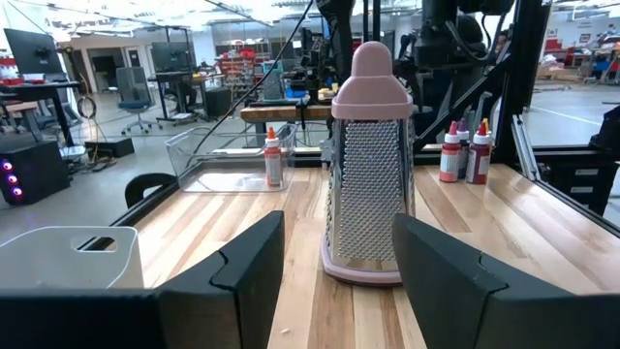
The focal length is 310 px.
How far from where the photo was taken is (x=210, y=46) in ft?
13.990

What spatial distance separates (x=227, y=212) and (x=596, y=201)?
3.093ft

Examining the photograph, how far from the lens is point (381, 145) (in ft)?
1.035

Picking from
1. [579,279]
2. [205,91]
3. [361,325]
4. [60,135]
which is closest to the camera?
[361,325]

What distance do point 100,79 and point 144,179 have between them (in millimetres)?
4794

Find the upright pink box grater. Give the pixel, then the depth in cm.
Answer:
(371,166), 32.0 cm

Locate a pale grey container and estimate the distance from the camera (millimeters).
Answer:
(72, 254), 367 millimeters

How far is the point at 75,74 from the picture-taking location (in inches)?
162.68

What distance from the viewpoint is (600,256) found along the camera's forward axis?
0.386 m

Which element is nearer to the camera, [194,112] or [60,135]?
[60,135]

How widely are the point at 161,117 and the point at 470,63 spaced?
4.546 metres

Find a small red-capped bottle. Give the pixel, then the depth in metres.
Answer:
(274, 154), 0.637 metres

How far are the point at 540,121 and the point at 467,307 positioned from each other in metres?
3.961

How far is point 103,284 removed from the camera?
36.2 cm

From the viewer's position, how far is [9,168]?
2.434 m

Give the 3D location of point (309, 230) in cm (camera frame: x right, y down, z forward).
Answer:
(-0.5, 8.2, 48.7)

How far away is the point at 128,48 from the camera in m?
4.296

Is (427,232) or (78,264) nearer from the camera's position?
(427,232)

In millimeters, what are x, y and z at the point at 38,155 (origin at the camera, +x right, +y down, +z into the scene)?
(-2297, -184, 2595)

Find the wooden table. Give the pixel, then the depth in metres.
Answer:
(504, 241), 0.427 metres

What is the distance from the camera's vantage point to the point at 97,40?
13.899 ft

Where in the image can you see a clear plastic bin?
[209,159]
